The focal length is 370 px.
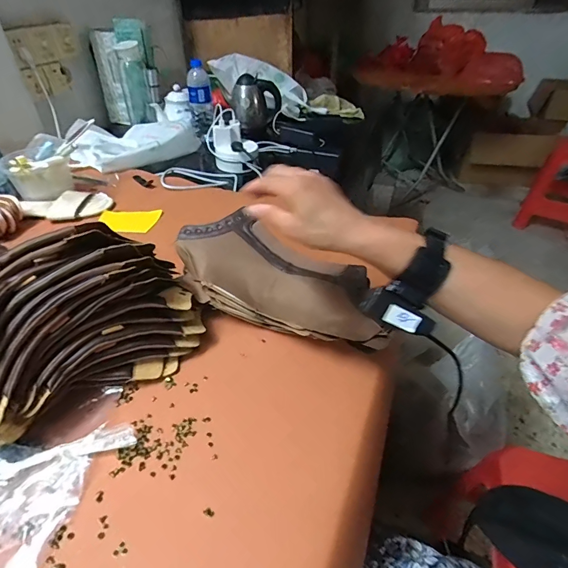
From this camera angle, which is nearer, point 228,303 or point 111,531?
point 111,531

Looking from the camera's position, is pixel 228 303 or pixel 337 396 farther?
pixel 228 303

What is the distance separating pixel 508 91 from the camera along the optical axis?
147.6 centimetres

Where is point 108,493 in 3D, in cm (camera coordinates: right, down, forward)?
(-17.0, 20.2, 35.7)

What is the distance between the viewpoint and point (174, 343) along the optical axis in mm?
472

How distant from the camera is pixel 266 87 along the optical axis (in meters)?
1.160

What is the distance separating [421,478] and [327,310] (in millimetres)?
691

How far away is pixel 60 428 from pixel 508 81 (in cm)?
171.0

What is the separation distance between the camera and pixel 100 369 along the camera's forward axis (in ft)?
1.408

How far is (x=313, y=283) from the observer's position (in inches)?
20.40

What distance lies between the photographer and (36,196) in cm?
83.8

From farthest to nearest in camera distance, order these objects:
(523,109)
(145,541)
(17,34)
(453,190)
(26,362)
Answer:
(453,190), (523,109), (17,34), (26,362), (145,541)

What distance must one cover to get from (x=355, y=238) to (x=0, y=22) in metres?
1.096

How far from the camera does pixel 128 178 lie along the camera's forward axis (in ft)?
2.970

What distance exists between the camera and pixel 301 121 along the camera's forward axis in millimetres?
1244

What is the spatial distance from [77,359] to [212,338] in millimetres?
164

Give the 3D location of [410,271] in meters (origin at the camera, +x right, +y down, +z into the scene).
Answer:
(0.120, -0.011, 0.351)

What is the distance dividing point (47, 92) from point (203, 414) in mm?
1077

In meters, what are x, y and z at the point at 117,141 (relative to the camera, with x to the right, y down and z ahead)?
(-0.449, -0.386, 1.002)

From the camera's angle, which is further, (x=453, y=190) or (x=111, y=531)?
(x=453, y=190)

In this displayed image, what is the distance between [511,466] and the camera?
0.682 m

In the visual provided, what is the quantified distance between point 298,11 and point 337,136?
1109 mm

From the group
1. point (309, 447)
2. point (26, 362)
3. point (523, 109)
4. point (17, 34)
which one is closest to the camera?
point (26, 362)
